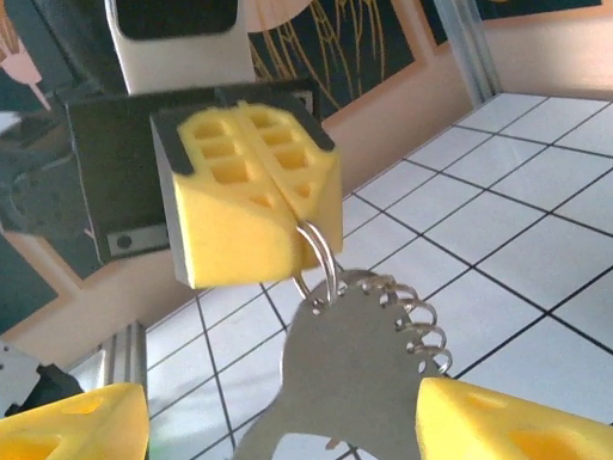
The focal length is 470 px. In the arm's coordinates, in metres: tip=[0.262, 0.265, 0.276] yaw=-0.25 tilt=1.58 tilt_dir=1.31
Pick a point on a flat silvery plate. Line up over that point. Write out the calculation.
Flat silvery plate: at (343, 394)
Where the gripper would land: below the image
Offset right in the image: about 0.005 m
Offset up in the image: about 0.023 m
Image right, in the arm's axes = (cos(yaw), sin(yaw)) = (cos(-0.25), sin(-0.25)) = (0.969, -0.247)
Image up, in the arm's axes = (-sin(yaw), cos(yaw)) = (0.247, 0.969)
Move = offset right * image right + offset up * image up = 0.005 * (0.969, -0.247) + 0.023 * (0.247, 0.969) = (0.011, 0.021) m
Goal = tip + move = (0.262, 0.265) + (0.011, 0.021) = (0.273, 0.286) m
Distance to move = sqrt(0.011^2 + 0.021^2) = 0.024 m
Lined up before the move (within 0.02 m)? 0.024 >= 0.02, so no
